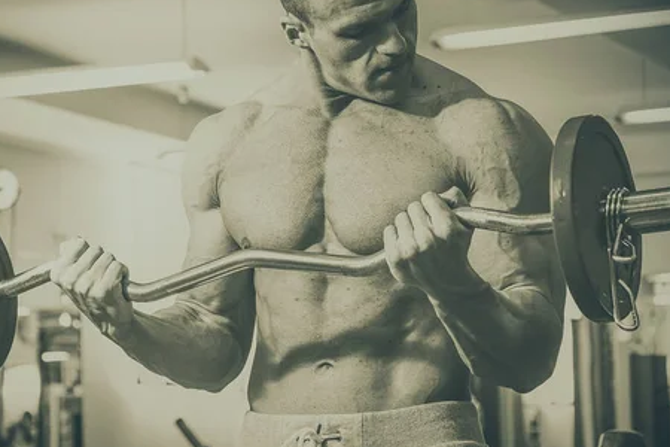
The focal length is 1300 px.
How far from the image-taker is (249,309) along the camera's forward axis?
7.37ft

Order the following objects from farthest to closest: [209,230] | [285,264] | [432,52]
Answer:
[432,52] > [209,230] > [285,264]

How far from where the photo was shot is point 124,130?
26.1 ft

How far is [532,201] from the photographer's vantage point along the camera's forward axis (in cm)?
200

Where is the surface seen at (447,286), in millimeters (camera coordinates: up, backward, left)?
(-84, -1723, -149)

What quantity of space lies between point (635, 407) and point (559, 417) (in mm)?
494

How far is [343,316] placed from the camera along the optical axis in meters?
2.02

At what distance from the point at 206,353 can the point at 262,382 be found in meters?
0.11

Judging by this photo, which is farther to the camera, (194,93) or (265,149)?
(194,93)

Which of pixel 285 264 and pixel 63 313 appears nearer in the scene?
pixel 285 264

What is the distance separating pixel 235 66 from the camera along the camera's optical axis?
24.2ft

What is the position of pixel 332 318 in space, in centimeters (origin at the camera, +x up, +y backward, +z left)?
(-15, -203, 0)

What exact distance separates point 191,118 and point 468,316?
23.1 ft

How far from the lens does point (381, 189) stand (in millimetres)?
2012

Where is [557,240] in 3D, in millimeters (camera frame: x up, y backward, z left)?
(-21, -1590, -272)

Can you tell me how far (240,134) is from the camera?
217 cm

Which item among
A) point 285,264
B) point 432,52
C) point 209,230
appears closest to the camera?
point 285,264

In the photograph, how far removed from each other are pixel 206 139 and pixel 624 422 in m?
6.37

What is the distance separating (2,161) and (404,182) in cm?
639

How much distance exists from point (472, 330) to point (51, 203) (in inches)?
271

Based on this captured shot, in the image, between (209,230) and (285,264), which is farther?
(209,230)

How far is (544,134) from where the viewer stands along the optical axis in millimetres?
2074

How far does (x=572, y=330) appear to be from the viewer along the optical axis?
8.18 m
